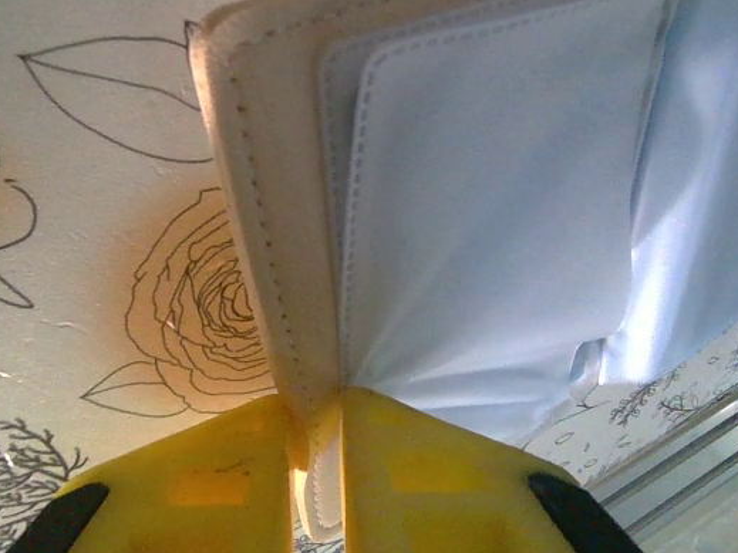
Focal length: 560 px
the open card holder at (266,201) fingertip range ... 1.7 inches
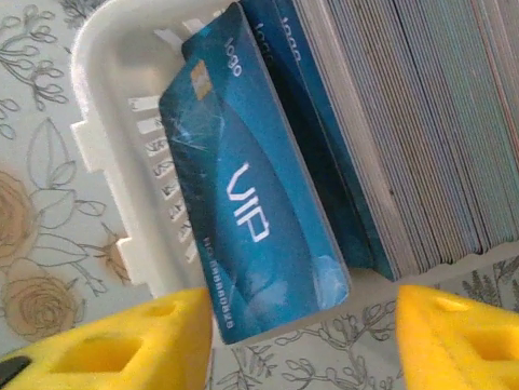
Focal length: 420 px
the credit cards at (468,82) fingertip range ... 2.7 inches
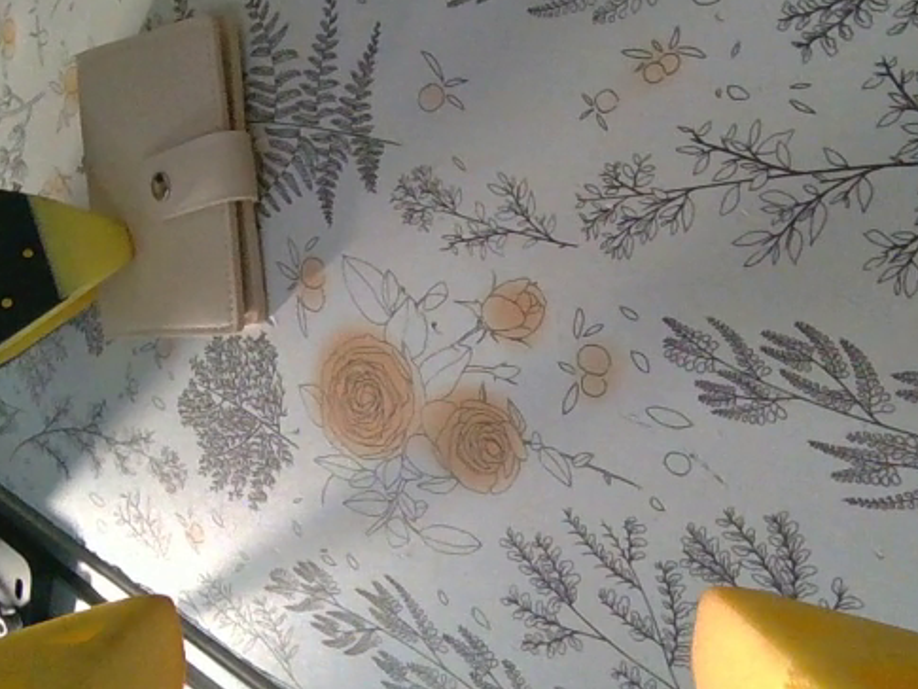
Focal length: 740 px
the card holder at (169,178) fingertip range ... 8.1 inches
